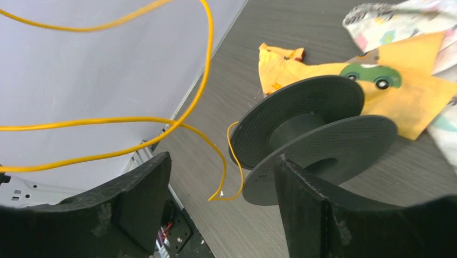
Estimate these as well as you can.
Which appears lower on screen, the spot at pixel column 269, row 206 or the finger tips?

the spot at pixel column 269, row 206

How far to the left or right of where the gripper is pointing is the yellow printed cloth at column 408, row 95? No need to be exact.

right: 26 centimeters

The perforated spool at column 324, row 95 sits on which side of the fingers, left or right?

right

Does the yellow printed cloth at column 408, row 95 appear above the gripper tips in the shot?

yes

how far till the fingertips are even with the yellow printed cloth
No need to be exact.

16 centimeters

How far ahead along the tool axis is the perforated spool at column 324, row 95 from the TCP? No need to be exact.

13 centimeters

